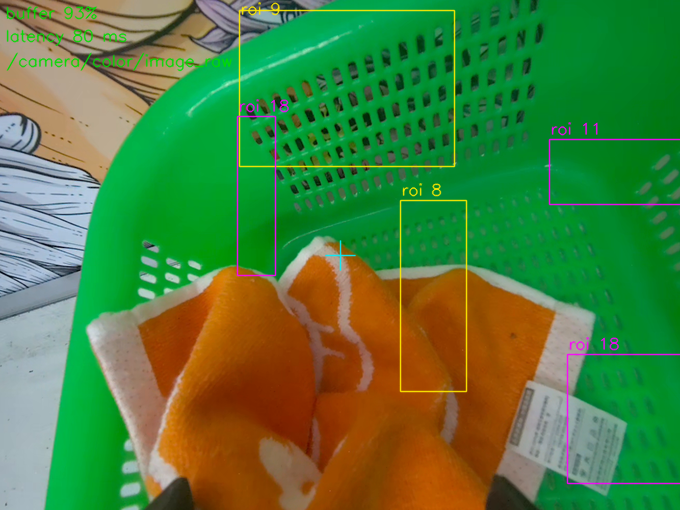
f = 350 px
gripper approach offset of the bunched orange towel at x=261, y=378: 4 cm
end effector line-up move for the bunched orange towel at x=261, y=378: left by 3 cm and up by 0 cm
